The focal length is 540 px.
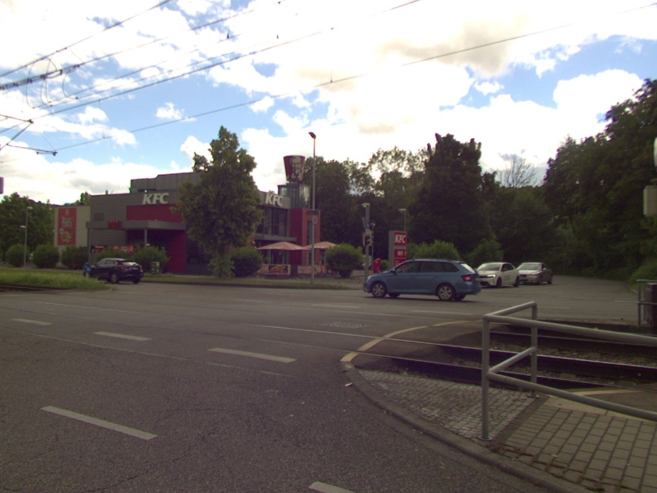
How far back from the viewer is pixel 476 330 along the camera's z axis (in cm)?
1059

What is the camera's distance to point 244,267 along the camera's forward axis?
37890 millimetres

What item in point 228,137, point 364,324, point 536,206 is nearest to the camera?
point 364,324

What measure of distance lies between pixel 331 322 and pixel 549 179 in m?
68.9

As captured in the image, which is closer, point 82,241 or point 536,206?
point 82,241

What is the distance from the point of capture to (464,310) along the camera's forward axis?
1508 centimetres

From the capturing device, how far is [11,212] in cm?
6322

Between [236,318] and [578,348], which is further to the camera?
[236,318]

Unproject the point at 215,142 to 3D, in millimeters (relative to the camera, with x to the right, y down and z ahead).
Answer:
(-7048, -6308, 33257)

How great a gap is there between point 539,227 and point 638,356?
61.0m

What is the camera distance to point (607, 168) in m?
42.8

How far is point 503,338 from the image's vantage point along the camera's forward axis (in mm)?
10370

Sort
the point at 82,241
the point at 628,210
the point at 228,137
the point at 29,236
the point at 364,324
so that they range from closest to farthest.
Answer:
the point at 364,324, the point at 228,137, the point at 628,210, the point at 82,241, the point at 29,236

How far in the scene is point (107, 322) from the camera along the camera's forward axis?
1110 cm

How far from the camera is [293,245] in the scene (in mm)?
56668

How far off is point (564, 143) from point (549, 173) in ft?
44.1

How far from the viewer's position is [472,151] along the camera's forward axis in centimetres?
5492

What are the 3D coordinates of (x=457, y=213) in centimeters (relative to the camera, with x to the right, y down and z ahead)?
(1229, -309, 5486)

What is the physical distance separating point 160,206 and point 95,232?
9400 mm

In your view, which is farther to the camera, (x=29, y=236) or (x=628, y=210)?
(x=29, y=236)

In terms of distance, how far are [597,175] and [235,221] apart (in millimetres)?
27321

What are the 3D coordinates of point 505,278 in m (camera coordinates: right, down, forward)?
(5.84, 1.04, 19.16)

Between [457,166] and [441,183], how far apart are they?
2327 millimetres
